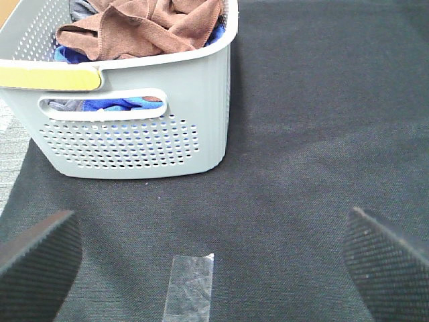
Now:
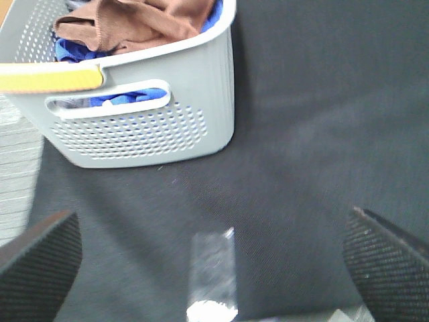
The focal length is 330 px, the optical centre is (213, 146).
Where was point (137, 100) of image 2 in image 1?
[132, 109]
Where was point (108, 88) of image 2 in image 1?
[105, 92]
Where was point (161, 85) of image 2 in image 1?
[159, 95]
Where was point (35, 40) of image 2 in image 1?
[36, 44]
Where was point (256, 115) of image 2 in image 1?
[248, 140]
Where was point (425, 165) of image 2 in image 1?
[414, 203]
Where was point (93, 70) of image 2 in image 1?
[92, 71]
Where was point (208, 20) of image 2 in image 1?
[209, 43]
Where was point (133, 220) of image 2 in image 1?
[112, 234]
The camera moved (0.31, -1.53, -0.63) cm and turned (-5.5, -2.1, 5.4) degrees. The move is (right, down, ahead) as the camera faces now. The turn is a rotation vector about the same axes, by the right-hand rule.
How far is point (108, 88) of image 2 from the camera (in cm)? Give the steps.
Match in image 1: (105, 92)
Lens distortion: small
Without the rotation = (105, 92) rotated by (5.5, 2.1, -5.4) degrees = (110, 70)
Disparity in y = 70 - 88 = -18 px
Pixels from centre = 70 - 146 = -76 px
Depth = (focal length × move down - pixels from centre × move ahead) / disparity = (330 × (-1.53) - (-76) × (-0.63)) / (-18) = (-504.9 - 47.88) / (-18) = -552.78 / (-18) = 30.7 cm
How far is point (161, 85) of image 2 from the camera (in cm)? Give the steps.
Match in image 1: (159, 95)
Lens distortion: small
Without the rotation = (159, 95) rotated by (5.5, 2.1, -5.4) degrees = (164, 67)
Disparity in y = 67 - 85 = -18 px
Pixels from centre = 67 - 146 = -79 px
Depth = (focal length × move down - pixels from centre × move ahead) / disparity = (330 × (-1.53) - (-79) × (-0.63)) / (-18) = (-504.9 - 49.77) / (-18) = -554.67 / (-18) = 30.8 cm
